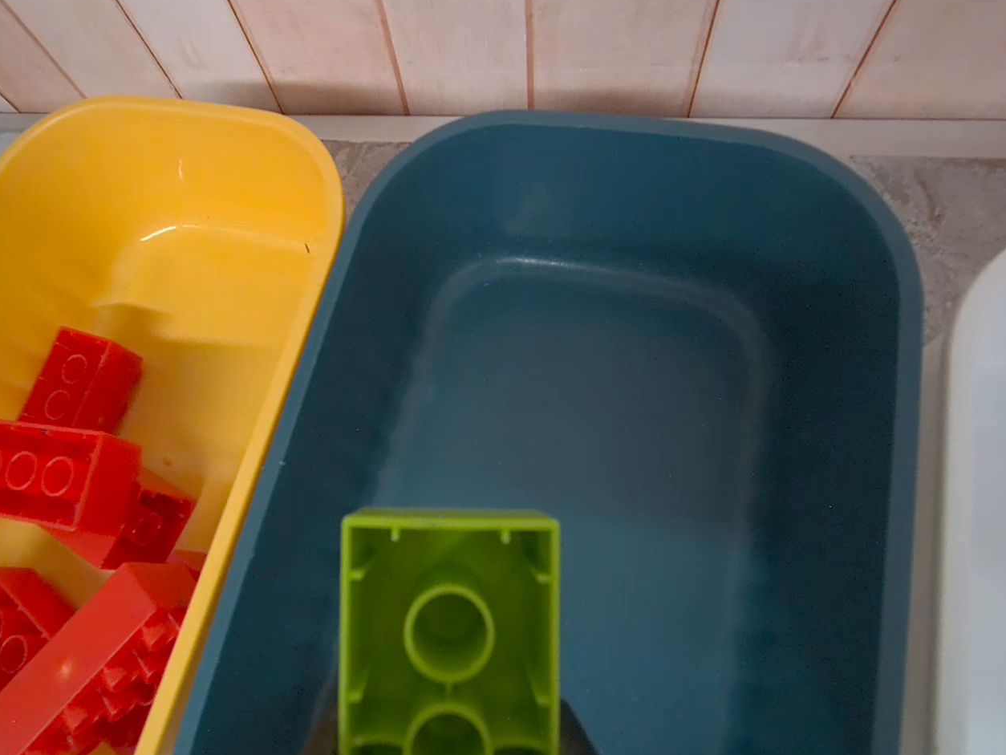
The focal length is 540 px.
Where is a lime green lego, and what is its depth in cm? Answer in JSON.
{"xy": [447, 684], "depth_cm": 7.4}
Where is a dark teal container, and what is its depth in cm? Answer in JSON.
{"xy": [821, 417], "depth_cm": 18.0}
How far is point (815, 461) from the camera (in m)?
0.177
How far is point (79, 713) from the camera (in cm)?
16.7
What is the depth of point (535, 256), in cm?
23.3
